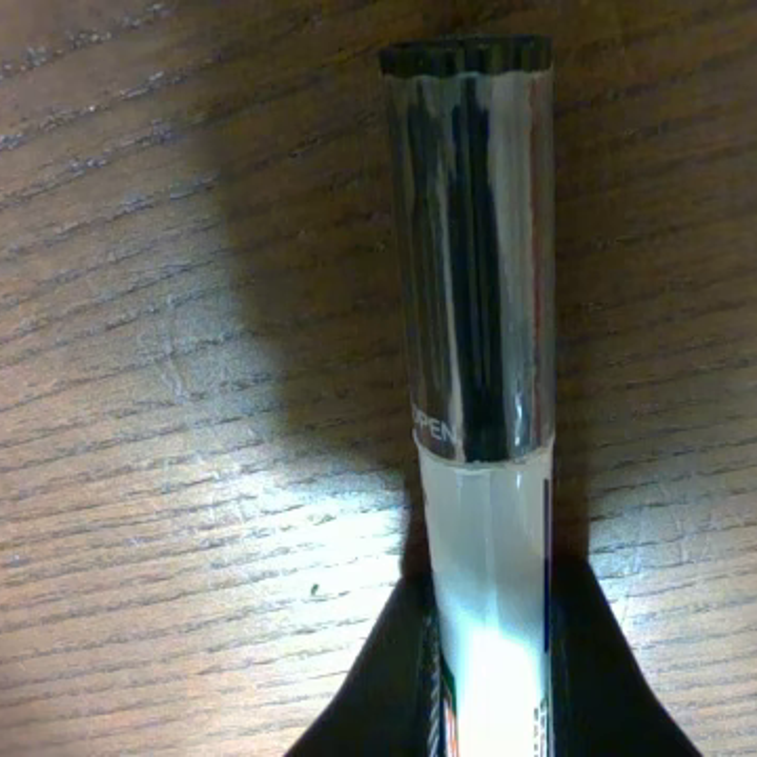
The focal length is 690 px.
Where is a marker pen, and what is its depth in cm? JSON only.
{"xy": [469, 83], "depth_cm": 5.4}
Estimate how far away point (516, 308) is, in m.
0.063
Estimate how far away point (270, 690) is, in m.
0.109
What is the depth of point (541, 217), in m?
0.063
